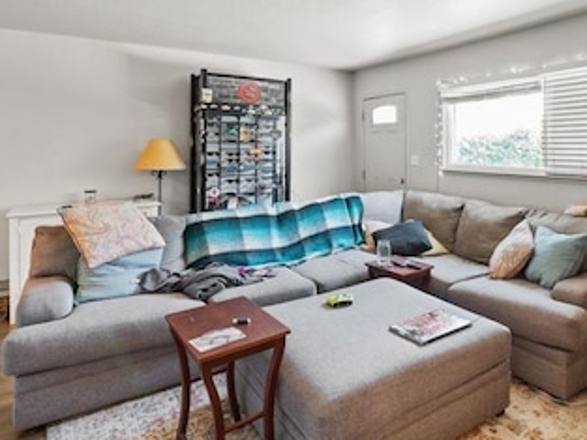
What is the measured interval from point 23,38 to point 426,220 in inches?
157

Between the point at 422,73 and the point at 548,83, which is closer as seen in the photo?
the point at 548,83

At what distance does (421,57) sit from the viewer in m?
4.28

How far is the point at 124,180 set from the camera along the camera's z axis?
4873 mm

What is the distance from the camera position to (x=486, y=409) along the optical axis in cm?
212

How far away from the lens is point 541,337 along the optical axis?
2.29 meters

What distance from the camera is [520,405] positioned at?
228 cm

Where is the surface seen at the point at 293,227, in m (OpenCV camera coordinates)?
(0.06, 0.04, 3.91)

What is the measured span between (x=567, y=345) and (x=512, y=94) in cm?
220

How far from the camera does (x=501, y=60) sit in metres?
3.33

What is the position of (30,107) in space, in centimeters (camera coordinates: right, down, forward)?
(-223, -108, 450)

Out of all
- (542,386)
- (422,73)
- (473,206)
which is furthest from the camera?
(422,73)

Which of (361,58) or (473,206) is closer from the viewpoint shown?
(473,206)

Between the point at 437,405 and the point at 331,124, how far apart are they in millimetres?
4175

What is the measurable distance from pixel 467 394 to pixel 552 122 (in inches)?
87.2

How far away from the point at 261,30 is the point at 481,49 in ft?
6.64

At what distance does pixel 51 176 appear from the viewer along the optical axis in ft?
15.3

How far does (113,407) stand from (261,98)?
3.16m

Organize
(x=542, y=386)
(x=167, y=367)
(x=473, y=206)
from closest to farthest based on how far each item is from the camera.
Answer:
(x=542, y=386) < (x=167, y=367) < (x=473, y=206)

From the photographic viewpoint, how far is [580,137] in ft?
9.07

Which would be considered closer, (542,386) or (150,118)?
(542,386)

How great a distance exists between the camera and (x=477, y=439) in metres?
2.08

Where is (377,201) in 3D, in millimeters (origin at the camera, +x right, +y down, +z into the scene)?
(905, -203, 4336)
